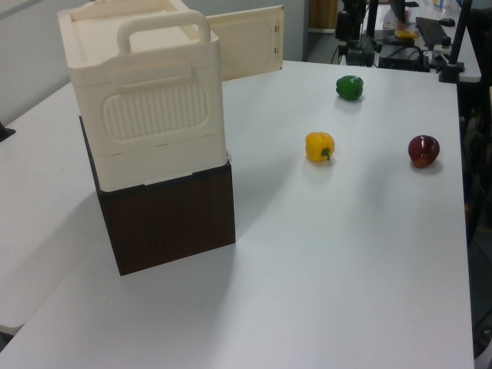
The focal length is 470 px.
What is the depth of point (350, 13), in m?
1.050
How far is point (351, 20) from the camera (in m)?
1.069
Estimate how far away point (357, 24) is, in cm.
114.6
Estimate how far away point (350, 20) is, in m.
1.068
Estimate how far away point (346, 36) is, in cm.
105.4
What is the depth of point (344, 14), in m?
1.031
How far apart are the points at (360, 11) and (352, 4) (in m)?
0.054
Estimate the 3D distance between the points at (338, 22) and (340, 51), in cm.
7.6
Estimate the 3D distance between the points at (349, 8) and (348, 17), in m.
0.029
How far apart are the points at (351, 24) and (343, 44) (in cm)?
4.7
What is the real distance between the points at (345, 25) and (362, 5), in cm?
12.9
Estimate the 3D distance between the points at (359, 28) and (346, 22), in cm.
12.6
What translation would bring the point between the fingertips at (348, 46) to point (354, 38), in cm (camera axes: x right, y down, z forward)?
2.0, -2.8, 2.8
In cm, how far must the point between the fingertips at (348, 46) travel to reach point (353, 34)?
4.6
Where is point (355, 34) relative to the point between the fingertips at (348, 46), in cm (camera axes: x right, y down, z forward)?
2.1, -3.6, 2.0
